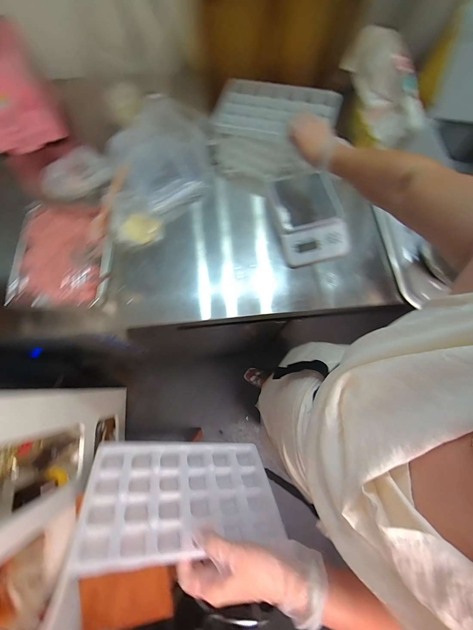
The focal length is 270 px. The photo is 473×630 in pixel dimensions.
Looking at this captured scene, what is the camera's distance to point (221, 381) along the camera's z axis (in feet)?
4.61

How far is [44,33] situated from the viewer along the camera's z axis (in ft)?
2.15

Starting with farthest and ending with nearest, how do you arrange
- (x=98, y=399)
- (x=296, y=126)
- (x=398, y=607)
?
(x=98, y=399)
(x=296, y=126)
(x=398, y=607)

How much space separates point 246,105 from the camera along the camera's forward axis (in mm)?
643

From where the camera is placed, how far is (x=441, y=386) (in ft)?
0.60

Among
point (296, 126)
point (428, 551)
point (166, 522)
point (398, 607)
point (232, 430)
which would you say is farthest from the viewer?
point (232, 430)

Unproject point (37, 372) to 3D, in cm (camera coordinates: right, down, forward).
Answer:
(-64.0, 18.5, 85.4)

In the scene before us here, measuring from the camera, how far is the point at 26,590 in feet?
2.27

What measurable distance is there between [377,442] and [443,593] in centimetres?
8.2

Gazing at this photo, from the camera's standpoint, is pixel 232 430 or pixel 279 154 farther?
pixel 232 430

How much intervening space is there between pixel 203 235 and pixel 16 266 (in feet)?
4.20

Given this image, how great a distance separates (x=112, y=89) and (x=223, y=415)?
4.404 feet

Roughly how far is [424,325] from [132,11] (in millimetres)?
1131

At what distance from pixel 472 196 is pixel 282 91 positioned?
582mm

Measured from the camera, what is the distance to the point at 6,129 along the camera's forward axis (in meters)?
0.65

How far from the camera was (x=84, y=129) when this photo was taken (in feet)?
2.60

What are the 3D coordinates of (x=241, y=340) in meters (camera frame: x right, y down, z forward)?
(0.026, 0.131, 1.379)

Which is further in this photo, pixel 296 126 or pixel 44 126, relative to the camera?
pixel 44 126

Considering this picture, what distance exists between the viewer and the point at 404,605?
0.578 ft

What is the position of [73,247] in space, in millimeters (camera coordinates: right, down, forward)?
(-396, -164, 645)

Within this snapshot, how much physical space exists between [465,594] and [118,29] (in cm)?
119.6

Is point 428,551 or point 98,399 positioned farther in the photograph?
point 98,399

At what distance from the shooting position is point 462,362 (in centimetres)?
17.5
